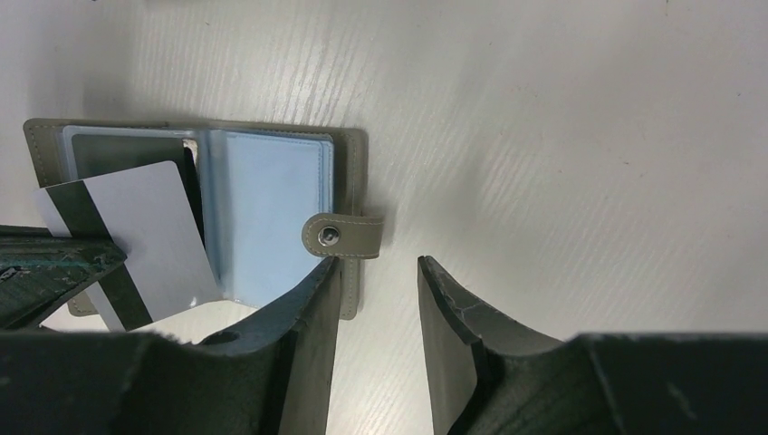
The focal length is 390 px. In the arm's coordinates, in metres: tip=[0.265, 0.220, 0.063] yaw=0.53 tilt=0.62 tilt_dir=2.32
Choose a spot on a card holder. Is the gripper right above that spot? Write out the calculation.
Card holder: at (353, 230)
Spot straight below the gripper: (396, 221)
Gap right in the image ≈ -0.016 m
Gap up in the image ≈ 0.002 m
Image right, in the arm's axes = (cos(yaw), sin(yaw)) = (cos(0.53), sin(0.53)) = (0.863, 0.506)
Image up, in the arm's axes = (-sin(yaw), cos(yaw)) = (-0.506, 0.863)
Move = gap right × image right + gap up × image up = -0.016 × (0.863, 0.506) + 0.002 × (-0.506, 0.863) = (-0.015, -0.006) m
Goal = tip + move = (0.265, 0.220) + (-0.015, -0.006) = (0.250, 0.214) m
Distance to move = √((-0.015)² + (-0.006)²) = 0.016 m
Lined up (within 0.02 m)? 0.016 < 0.02, so yes
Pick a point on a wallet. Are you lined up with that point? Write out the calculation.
Wallet: at (204, 145)
Spot straight below the gripper: (396, 221)
Gap right in the image ≈ -0.096 m
Gap up in the image ≈ 0.039 m
Image right, in the arm's axes = (cos(yaw), sin(yaw)) = (cos(0.53), sin(0.53)) = (0.863, 0.506)
Image up, in the arm's axes = (-sin(yaw), cos(yaw)) = (-0.506, 0.863)
Move = gap right × image right + gap up × image up = -0.096 × (0.863, 0.506) + 0.039 × (-0.506, 0.863) = (-0.103, -0.015) m
Goal = tip + move = (0.265, 0.220) + (-0.103, -0.015) = (0.162, 0.205) m
Distance to move = √((-0.103)² + (-0.015)²) = 0.104 m
Lined up (within 0.02 m)? 0.104 ≥ 0.02, so no
